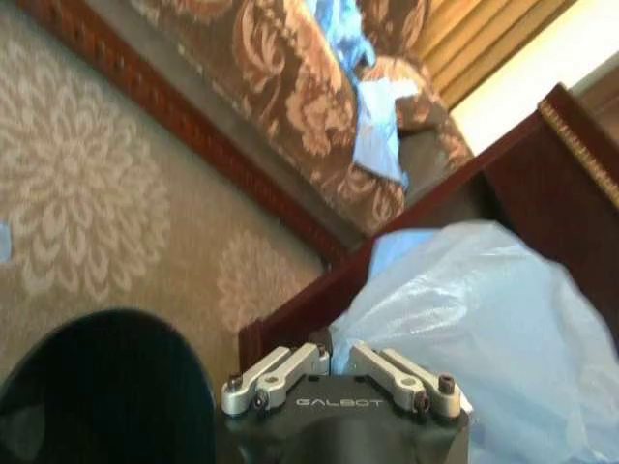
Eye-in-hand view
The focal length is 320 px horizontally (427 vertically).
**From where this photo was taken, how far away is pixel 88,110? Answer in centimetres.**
I'd estimate 71.4cm.

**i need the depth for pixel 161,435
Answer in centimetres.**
It's 42.4cm away.

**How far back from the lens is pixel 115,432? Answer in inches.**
It's roughly 17.3in from the lens.

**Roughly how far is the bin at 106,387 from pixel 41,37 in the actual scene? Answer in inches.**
Roughly 24.9in.

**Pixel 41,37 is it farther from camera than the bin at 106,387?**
yes

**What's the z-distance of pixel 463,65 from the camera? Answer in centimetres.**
292.7cm or so.

